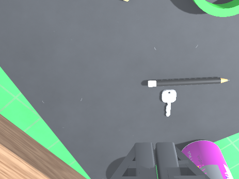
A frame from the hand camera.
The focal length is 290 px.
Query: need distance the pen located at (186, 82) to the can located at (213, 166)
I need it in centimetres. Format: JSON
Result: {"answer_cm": 14}
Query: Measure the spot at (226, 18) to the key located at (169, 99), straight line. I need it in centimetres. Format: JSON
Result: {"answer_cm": 15}
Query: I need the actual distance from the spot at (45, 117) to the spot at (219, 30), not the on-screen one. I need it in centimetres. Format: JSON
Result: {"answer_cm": 30}
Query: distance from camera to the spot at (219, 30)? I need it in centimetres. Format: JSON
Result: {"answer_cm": 40}
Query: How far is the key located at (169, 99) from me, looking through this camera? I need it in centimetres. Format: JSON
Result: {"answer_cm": 45}
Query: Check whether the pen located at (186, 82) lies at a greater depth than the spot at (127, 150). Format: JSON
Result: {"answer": false}
